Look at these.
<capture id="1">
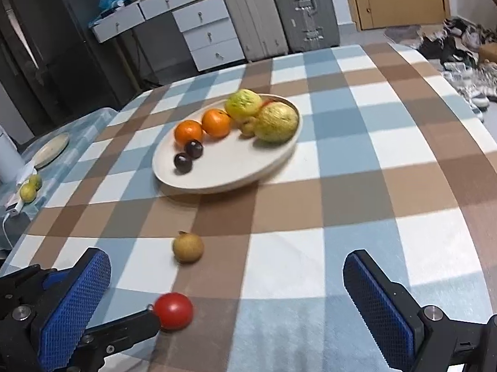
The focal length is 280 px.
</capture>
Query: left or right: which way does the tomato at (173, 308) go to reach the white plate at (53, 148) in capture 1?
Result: left
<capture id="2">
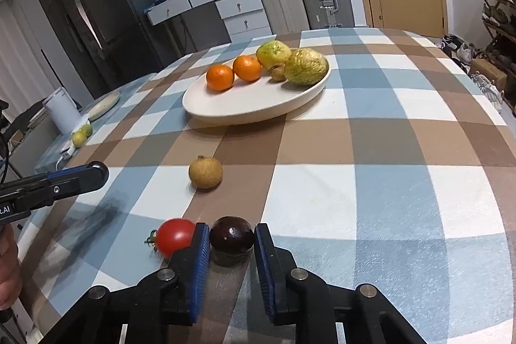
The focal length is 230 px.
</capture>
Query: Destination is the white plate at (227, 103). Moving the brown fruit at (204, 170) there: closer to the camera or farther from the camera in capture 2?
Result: farther
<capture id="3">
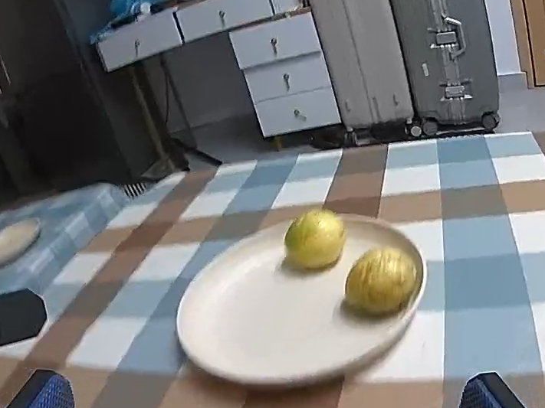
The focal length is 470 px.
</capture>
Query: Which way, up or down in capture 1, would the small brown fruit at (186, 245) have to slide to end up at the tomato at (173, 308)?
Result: down
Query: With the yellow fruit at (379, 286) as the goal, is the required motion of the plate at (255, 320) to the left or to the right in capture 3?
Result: right
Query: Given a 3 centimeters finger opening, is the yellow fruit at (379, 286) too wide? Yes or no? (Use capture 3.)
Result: yes
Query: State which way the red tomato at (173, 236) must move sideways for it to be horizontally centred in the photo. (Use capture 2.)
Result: right
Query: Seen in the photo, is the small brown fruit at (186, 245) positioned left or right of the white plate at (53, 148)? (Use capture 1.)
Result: right
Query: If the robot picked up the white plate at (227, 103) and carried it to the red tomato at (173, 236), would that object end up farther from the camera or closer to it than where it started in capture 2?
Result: closer
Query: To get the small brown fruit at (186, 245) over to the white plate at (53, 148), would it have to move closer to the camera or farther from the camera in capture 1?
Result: farther
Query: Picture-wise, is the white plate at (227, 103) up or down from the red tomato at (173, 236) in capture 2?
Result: up
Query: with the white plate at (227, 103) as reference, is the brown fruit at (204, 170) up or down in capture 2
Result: down
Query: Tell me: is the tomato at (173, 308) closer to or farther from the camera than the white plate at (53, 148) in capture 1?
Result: closer
